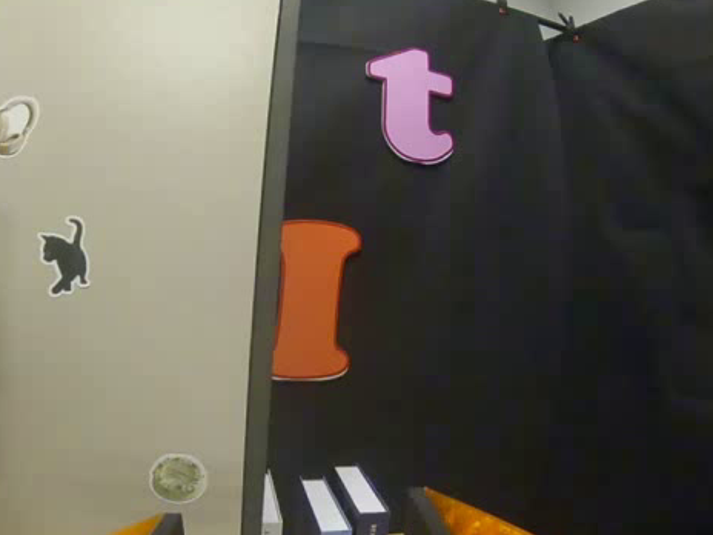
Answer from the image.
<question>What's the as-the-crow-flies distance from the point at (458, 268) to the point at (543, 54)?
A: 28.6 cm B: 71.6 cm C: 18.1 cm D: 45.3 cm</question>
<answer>B: 71.6 cm</answer>
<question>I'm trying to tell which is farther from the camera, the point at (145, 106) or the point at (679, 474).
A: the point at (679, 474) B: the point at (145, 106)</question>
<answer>A: the point at (679, 474)</answer>
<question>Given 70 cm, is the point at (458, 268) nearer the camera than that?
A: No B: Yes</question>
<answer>A: No</answer>
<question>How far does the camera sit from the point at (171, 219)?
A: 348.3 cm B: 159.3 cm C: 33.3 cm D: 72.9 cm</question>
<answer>C: 33.3 cm</answer>
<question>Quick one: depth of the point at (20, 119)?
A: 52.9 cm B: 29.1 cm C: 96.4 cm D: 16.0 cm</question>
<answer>B: 29.1 cm</answer>
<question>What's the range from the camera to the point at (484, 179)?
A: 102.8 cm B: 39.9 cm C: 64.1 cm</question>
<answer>A: 102.8 cm</answer>
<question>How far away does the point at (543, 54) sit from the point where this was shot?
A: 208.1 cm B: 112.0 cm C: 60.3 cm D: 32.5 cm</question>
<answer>B: 112.0 cm</answer>
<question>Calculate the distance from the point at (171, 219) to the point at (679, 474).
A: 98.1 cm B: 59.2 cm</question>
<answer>A: 98.1 cm</answer>
